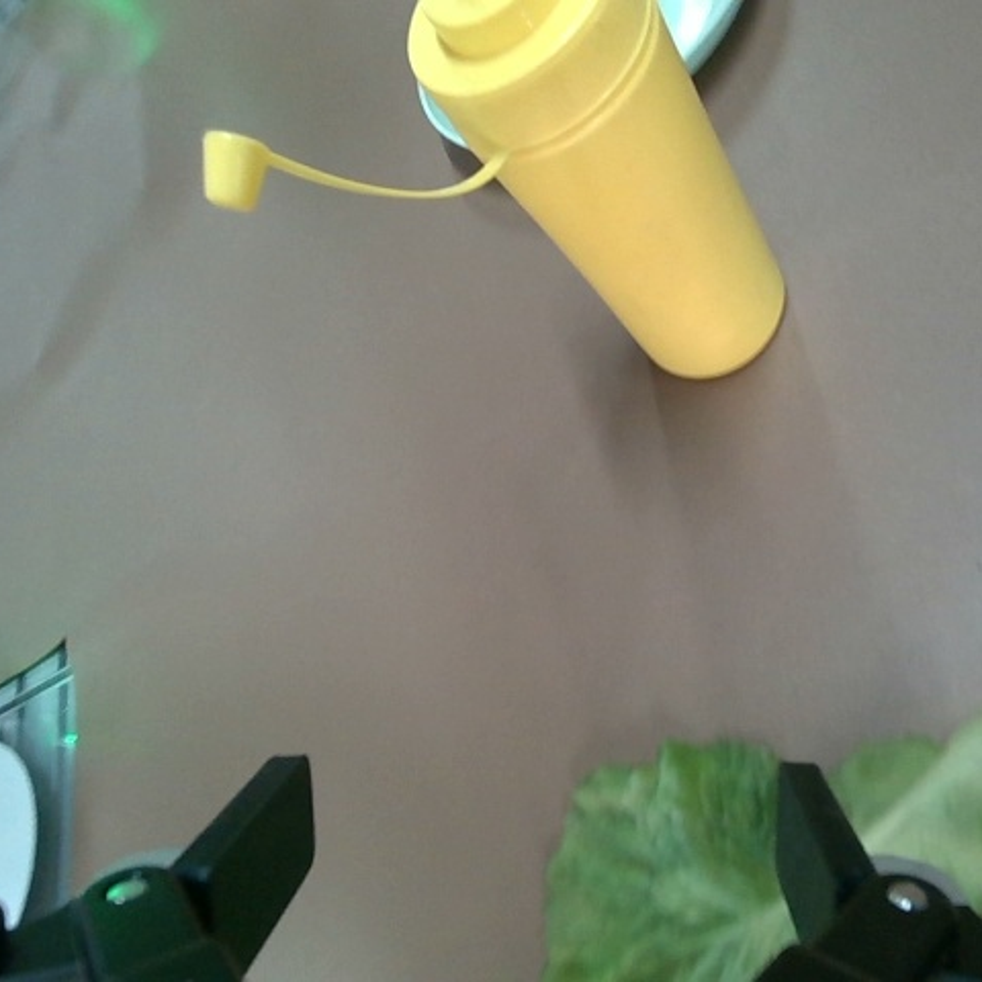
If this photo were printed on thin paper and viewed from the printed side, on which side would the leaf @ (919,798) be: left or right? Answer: right
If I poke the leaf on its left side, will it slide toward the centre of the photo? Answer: no
